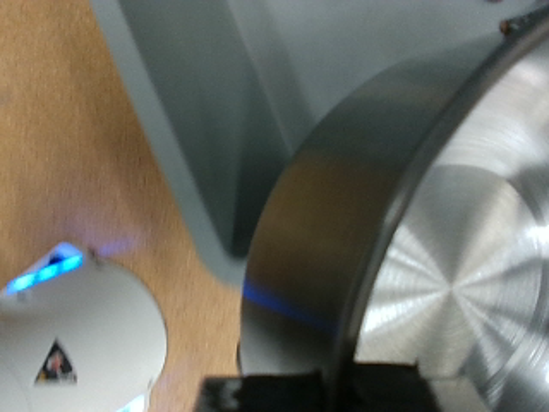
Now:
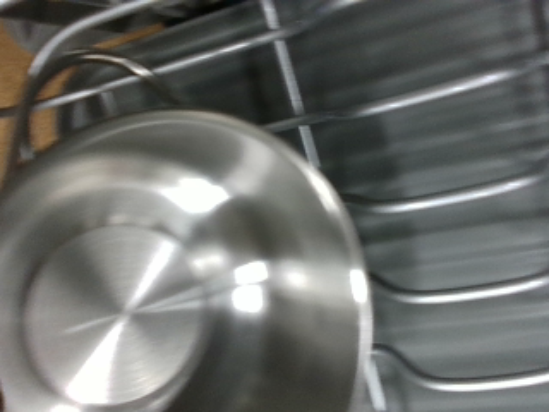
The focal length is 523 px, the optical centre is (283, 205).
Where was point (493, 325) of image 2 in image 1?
out of view
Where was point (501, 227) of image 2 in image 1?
out of view
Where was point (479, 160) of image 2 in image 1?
out of view
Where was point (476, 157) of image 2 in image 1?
out of view
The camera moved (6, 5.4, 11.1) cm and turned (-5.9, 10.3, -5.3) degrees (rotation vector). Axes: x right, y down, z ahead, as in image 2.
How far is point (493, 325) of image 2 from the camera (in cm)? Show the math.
Match in image 1: out of view, so can't triangulate
Estimated depth ~ 21.4 cm
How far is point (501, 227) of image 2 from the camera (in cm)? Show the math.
Match in image 1: out of view, so can't triangulate
Estimated depth ~ 20.3 cm
